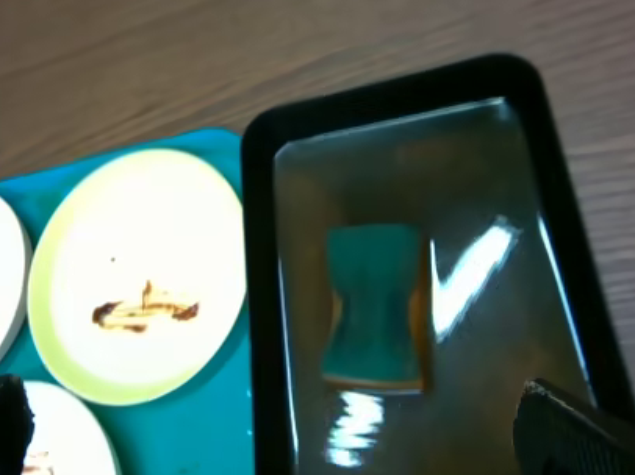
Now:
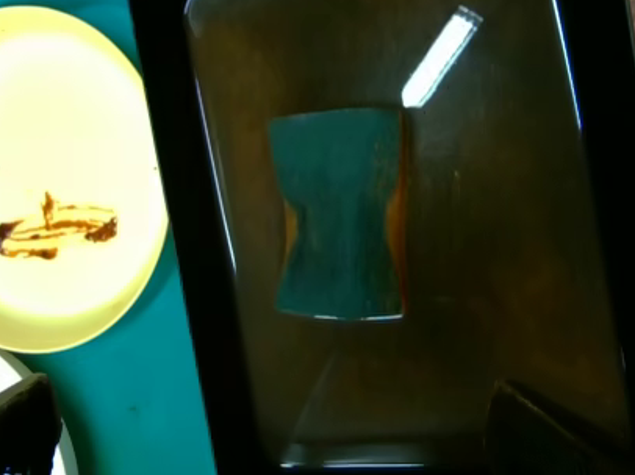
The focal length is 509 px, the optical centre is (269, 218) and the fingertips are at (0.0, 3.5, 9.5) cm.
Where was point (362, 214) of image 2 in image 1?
[390, 302]
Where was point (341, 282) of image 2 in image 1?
[372, 350]
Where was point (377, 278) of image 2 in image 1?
[401, 348]
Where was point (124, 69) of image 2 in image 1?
[227, 195]
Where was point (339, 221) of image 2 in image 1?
[373, 306]
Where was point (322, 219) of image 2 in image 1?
[361, 304]
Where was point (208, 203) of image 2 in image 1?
[276, 290]
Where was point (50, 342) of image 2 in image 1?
[127, 397]
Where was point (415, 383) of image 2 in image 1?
[431, 454]
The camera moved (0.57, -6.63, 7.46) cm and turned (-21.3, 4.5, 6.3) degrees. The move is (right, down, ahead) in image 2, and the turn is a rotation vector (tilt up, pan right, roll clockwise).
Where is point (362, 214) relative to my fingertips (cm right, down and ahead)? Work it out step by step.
In image 1: (390, 302)
Lens distortion: small
Corrected for the turn = (390, 302) rotated by (21.3, -4.5, -6.3) degrees = (347, 99)
Disparity in y = 99 - 214 = -115 px
Pixels from centre = 99 - 218 = -119 px
Depth = (focal length * move down - pixels from centre * move ahead) / disparity = (509 * (-6.63) - (-119) * 7.46) / (-115) = (-3374.67 - (-887.74)) / (-115) = -2486.93 / (-115) = 21.6 cm
Right of the camera = (x - centre x) * depth / focal length = (362 - 269) * 21.6 / 509 = 3.9 cm
Down from the camera = (y - centre y) * depth / focal length = (214 - 218) * 21.6 / 509 = -0.2 cm
Offset = (right, down, depth) - fingertips = (3.9, -0.2, 21.6) - (0.0, 3.5, 9.5) = (3.9, -3.7, 12.1) cm
Is that point where the fingertips would close? no
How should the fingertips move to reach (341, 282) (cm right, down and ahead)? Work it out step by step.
In image 1: (372, 350)
Lens distortion: small
Corrected for the turn = (372, 350) rotated by (21.3, -4.5, -6.3) degrees = (332, 148)
Disparity in y = 148 - 282 = -134 px
Pixels from centre = 148 - 218 = -70 px
Depth = (focal length * move down - pixels from centre * move ahead) / disparity = (509 * (-6.63) - (-70) * 7.46) / (-134) = (-3374.67 - (-522.2)) / (-134) = -2852.47 / (-134) = 21.3 cm
Right of the camera = (x - centre x) * depth / focal length = (341 - 269) * 21.3 / 509 = 3.0 cm
Down from the camera = (y - centre y) * depth / focal length = (282 - 218) * 21.3 / 509 = 2.7 cm
Offset = (right, down, depth) - fingertips = (3.0, 2.7, 21.3) - (0.0, 3.5, 9.5) = (3.0, -0.8, 11.8) cm
Is that point where the fingertips would close? no
